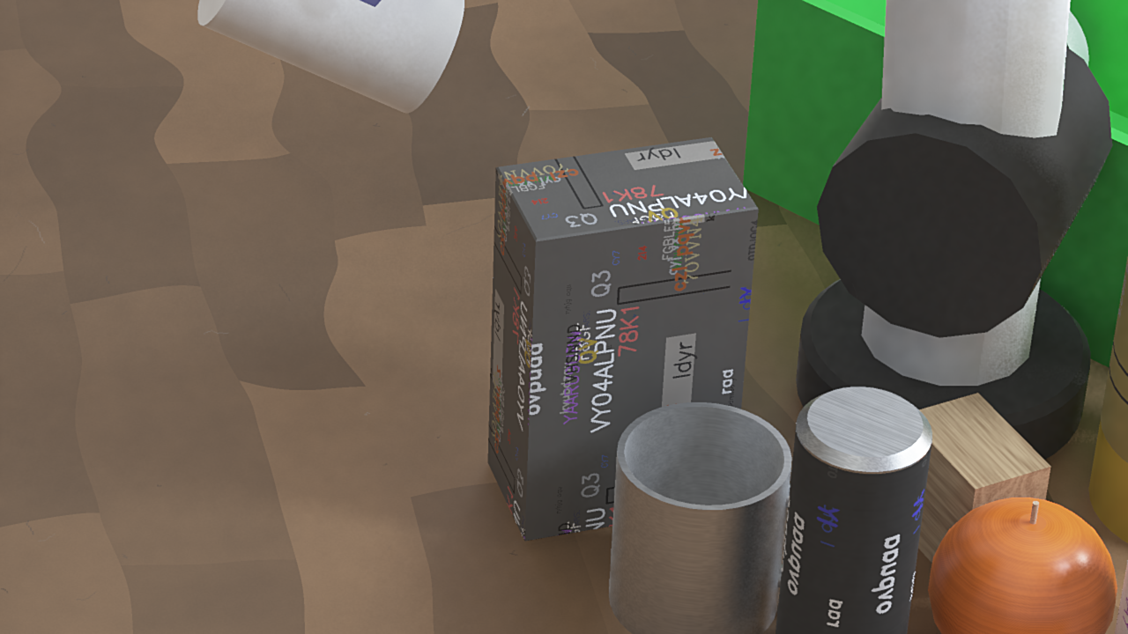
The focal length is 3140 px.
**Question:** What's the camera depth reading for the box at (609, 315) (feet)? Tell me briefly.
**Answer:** 4.3 ft from the camera.

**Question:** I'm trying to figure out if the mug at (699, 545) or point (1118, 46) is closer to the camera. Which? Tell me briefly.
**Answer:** The mug at (699, 545), I think.

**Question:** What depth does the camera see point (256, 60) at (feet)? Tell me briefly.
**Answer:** Estimated at 5.5 ft.

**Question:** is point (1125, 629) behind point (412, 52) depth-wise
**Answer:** No

